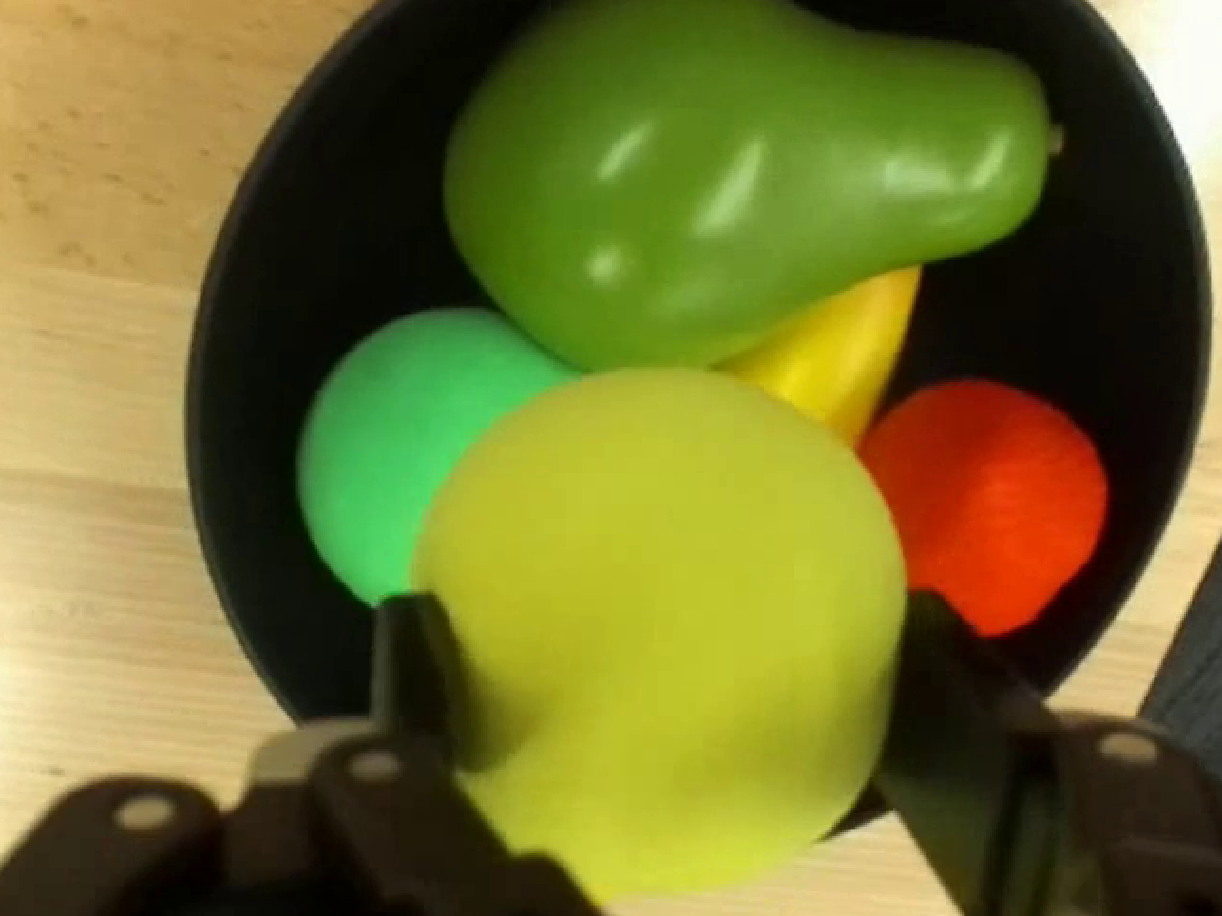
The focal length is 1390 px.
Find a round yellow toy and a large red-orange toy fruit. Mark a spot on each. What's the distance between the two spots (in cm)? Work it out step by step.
Round yellow toy: pixel (658, 567), depth ~ 15.1 cm
Large red-orange toy fruit: pixel (979, 457), depth ~ 24.8 cm
Gap in the image plane ~ 7.5 cm
Depth gap = 24.8 - 15.1 = 9.7 cm
Total distance = sqrt(gap in the image plane**2 + depth gap**2) = sqrt(7.5**2 + 9.7**2) = 12.3 cm
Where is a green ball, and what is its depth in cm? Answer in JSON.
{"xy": [447, 367], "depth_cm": 24.3}
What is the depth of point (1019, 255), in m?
0.254
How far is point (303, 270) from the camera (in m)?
0.244
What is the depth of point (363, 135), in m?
0.236
